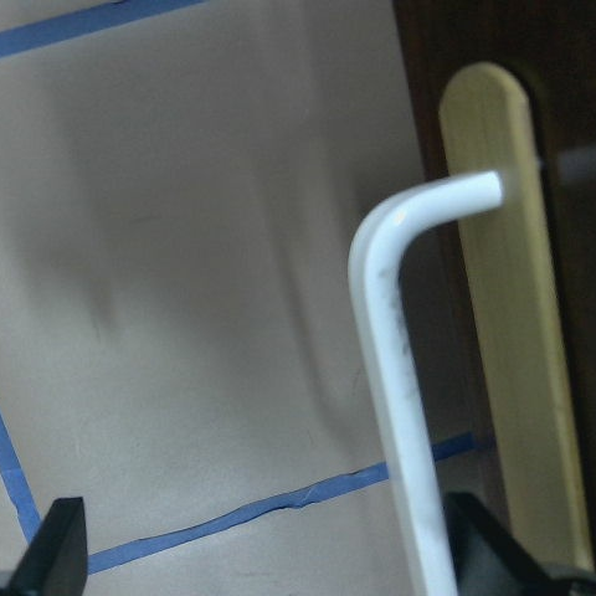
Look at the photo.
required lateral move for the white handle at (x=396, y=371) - right
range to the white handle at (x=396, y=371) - 4.8 in
